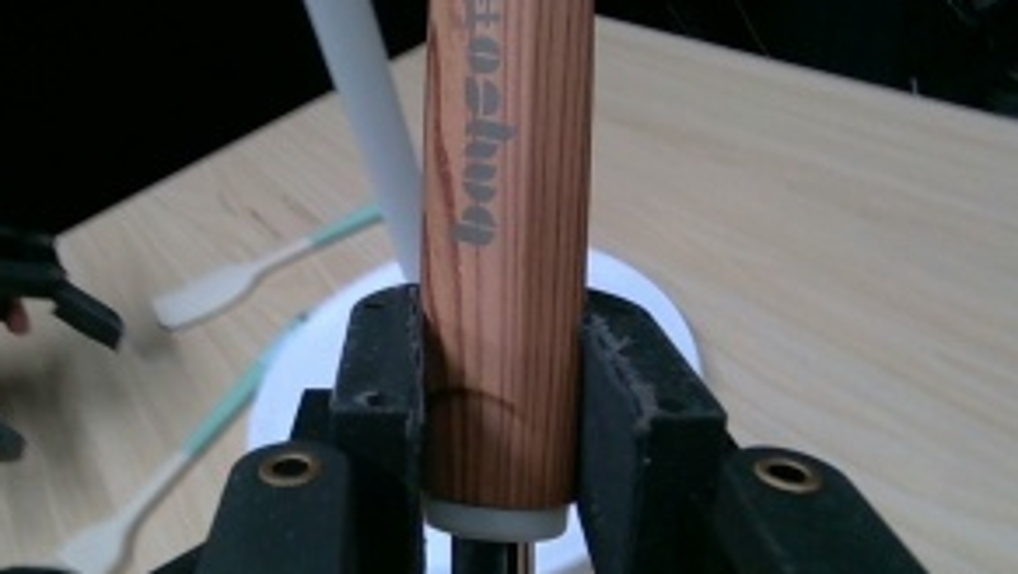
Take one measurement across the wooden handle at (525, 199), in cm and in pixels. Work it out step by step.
Actual span ~ 1.9 cm
Opposite edges: (426, 196), (586, 201)
Span in pixels = sqrt((586 - 426)**2 + (201 - 196)**2) = 160 px
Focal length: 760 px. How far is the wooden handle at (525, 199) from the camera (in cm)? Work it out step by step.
Distance = focal length * actual span / span in pixels = 760 * 1.9 / 160 = 9.0 cm
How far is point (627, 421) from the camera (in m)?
0.072
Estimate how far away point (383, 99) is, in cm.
25.2
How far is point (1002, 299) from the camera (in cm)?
32.4
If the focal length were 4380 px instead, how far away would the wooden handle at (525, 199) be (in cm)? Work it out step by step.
Distance = focal length * actual span / span in pixels = 4380 * 1.9 / 160 = 52.0 cm
